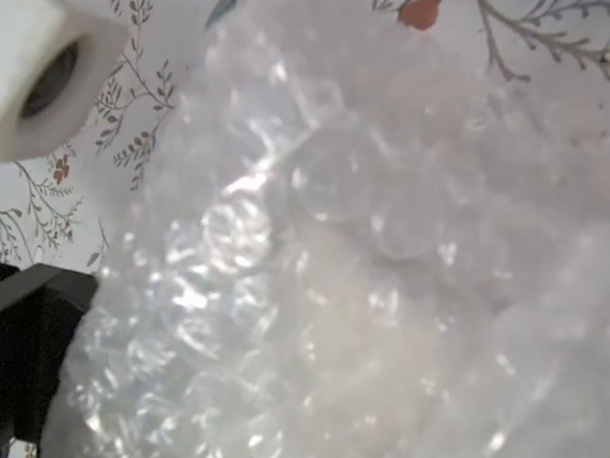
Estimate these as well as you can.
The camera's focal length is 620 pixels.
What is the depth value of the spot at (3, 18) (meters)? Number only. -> 0.108
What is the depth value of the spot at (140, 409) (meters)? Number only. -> 0.107
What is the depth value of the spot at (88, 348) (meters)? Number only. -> 0.111
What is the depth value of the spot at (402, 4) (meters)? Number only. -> 0.197
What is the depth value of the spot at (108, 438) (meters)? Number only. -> 0.110
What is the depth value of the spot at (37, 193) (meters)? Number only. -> 0.332
